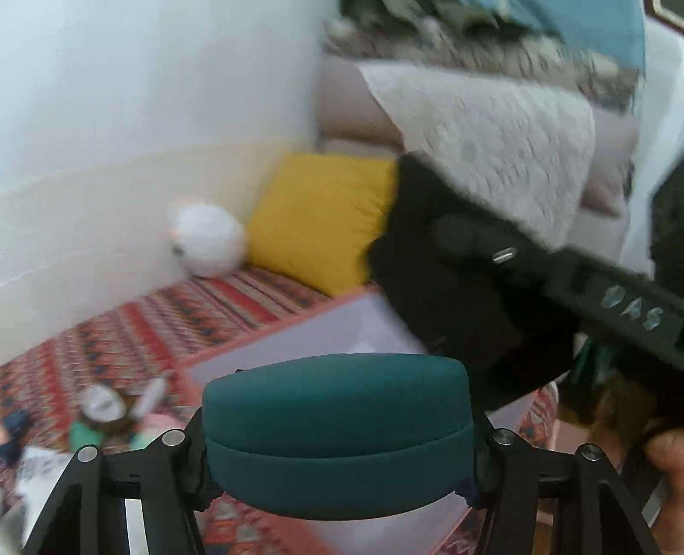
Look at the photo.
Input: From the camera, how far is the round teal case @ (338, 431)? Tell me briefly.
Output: 60 millimeters from the camera.
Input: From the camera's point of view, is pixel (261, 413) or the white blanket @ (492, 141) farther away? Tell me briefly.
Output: The white blanket @ (492, 141) is further.
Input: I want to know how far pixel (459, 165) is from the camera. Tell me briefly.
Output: 598 millimeters or so.
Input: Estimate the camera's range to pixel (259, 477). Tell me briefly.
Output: Roughly 58 millimeters.
